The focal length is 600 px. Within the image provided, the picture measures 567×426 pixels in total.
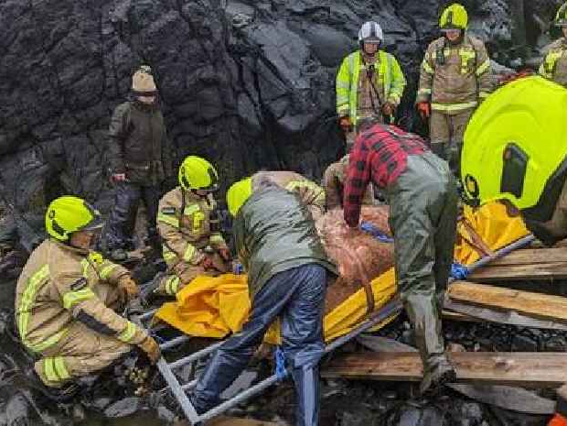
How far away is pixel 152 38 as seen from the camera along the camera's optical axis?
7.46 metres

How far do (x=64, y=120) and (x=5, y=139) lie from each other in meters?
0.71

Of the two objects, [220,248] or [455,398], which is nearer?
[455,398]

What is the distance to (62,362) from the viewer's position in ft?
14.8

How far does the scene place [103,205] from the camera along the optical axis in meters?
7.50

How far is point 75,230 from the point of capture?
4305 millimetres

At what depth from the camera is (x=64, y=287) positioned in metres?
4.27

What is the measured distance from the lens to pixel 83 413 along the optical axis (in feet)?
15.0

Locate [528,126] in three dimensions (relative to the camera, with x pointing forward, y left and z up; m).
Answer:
(2.31, -0.95, 0.33)

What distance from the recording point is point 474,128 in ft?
8.54

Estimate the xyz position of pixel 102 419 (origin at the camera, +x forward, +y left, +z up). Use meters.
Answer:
(4.53, 1.37, -1.56)

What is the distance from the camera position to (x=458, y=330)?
4996 millimetres

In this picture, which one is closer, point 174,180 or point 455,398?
point 455,398

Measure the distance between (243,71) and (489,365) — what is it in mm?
5550

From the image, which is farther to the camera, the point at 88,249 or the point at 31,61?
the point at 31,61

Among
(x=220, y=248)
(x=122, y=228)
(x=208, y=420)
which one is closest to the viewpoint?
(x=208, y=420)

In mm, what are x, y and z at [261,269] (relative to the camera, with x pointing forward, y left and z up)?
(3889, 146, -369)

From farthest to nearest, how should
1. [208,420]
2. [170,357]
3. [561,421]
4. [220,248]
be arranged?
[220,248] → [170,357] → [208,420] → [561,421]

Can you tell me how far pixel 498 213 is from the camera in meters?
5.52

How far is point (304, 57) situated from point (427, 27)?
8.18 feet

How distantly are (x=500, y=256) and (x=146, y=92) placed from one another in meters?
3.97

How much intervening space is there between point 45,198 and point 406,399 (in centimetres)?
508

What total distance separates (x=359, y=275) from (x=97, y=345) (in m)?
2.08
